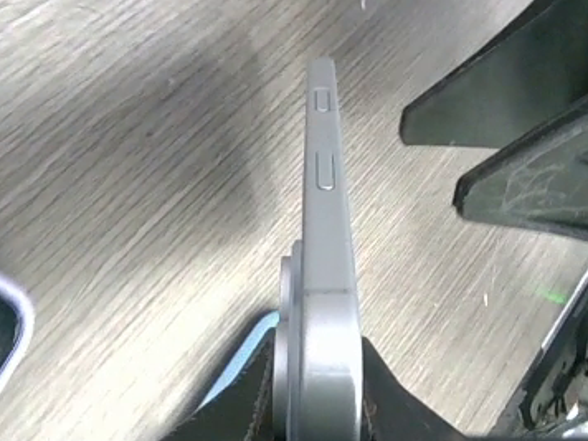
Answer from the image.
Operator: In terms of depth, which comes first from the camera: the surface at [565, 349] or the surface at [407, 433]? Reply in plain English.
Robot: Of the two, the surface at [565, 349] and the surface at [407, 433], the one nearest the camera is the surface at [407, 433].
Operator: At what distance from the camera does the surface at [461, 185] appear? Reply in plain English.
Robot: The depth of the surface at [461, 185] is 18.1 cm.
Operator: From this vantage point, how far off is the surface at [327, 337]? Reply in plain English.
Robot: The distance between the camera and the surface at [327, 337] comes out to 8.1 cm.
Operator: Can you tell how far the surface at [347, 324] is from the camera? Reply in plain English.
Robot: The distance between the camera and the surface at [347, 324] comes out to 8.3 cm.
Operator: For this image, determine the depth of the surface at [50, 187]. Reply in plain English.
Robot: The camera sees the surface at [50, 187] at a depth of 18.3 cm.
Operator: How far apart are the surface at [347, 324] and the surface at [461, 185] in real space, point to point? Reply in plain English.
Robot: The surface at [461, 185] lies at a distance from the surface at [347, 324] of about 10.8 cm.
